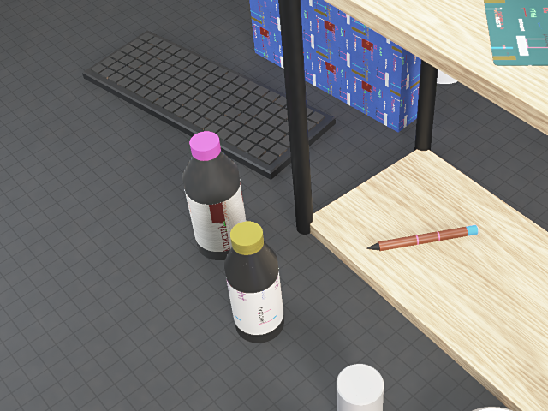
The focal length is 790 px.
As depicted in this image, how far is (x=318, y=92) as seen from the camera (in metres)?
1.079

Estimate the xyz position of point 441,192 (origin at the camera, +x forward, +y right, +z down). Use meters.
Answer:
(0.910, 0.194, -0.015)

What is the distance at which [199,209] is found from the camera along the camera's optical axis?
2.714 ft

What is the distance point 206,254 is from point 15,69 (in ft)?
1.623

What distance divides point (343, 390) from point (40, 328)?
0.341m

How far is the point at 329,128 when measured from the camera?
102.1cm

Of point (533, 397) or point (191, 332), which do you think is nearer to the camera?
point (533, 397)

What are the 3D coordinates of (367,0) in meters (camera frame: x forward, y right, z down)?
(0.617, 0.074, -0.161)

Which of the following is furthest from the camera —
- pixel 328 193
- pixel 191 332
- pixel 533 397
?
pixel 328 193

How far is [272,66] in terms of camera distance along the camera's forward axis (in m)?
1.129

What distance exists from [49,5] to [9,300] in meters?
0.613

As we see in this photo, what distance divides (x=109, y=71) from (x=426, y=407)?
65.9 centimetres

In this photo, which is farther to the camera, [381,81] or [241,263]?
[381,81]

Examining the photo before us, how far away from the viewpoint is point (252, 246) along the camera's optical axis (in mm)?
712

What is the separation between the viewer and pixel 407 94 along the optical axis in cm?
97.7

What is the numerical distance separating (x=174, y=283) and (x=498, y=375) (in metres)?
0.352

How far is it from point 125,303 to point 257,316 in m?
0.166

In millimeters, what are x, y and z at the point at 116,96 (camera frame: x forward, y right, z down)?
(1108, -222, -154)

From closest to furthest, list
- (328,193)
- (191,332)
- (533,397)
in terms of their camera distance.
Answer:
(533,397), (191,332), (328,193)

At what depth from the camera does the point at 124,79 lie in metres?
1.106

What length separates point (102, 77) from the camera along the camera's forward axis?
1.118 meters

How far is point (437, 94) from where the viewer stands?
105.7cm
